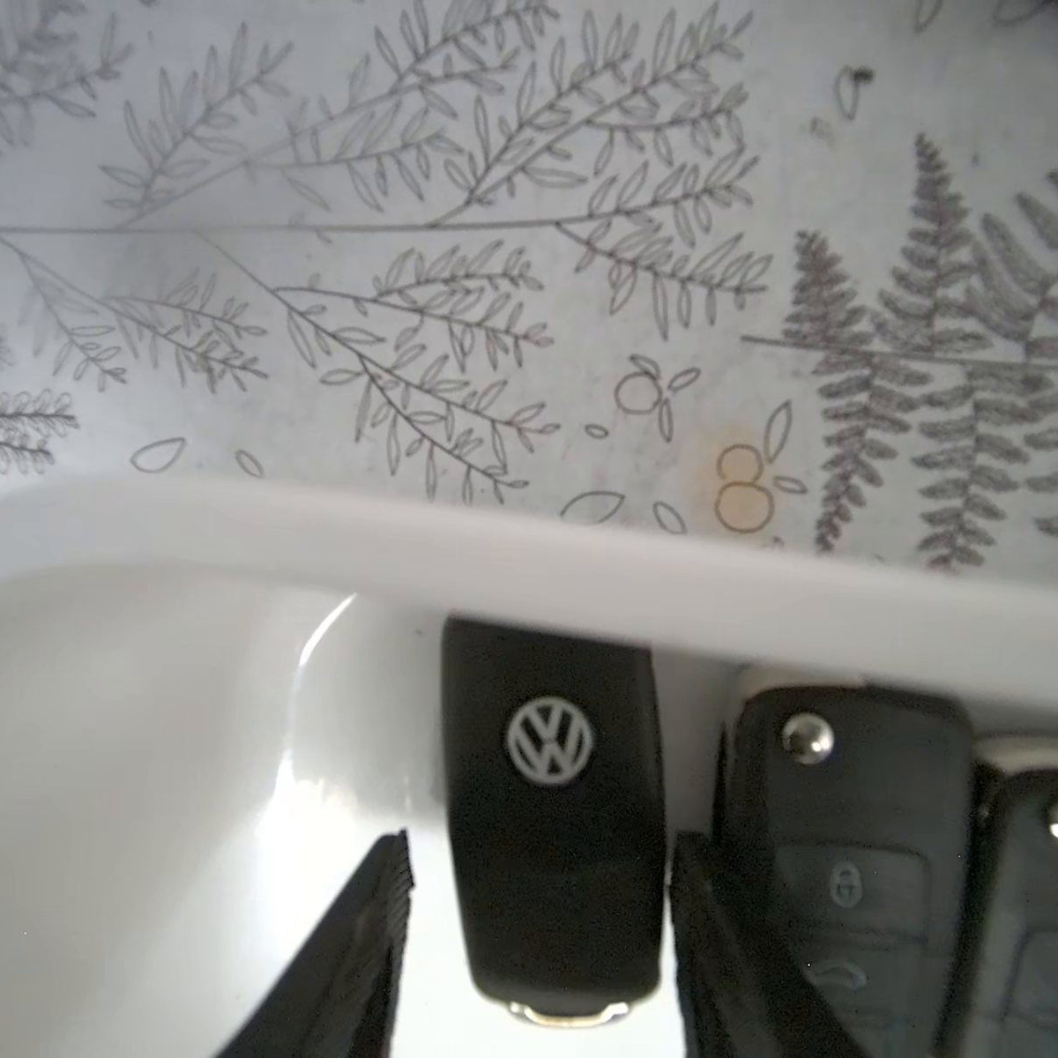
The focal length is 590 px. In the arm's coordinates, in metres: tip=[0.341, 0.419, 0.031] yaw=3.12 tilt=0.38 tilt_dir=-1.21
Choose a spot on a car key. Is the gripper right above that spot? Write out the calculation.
Car key: at (554, 804)
Going straight down, the gripper lands at: (542, 868)
Offset right in the picture ≈ 0.002 m
Offset up in the picture ≈ 0.013 m
Picture right, in the arm's axes = (cos(yaw), sin(yaw)) = (cos(3.12), sin(3.12)) = (-1.000, 0.022)
Picture up, in the arm's axes = (-sin(yaw), cos(yaw)) = (-0.022, -1.000)
Move = offset right × picture right + offset up × picture up = 0.002 × (-1.000, 0.022) + 0.013 × (-0.022, -1.000) = (-0.002, -0.013) m
New position = tip + move = (0.341, 0.419) + (-0.002, -0.013) = (0.339, 0.406) m
Distance to move = √((-0.002)² + (-0.013)²) = 0.013 m
Lined up (within 0.02 m)? 0.013 < 0.02, so yes
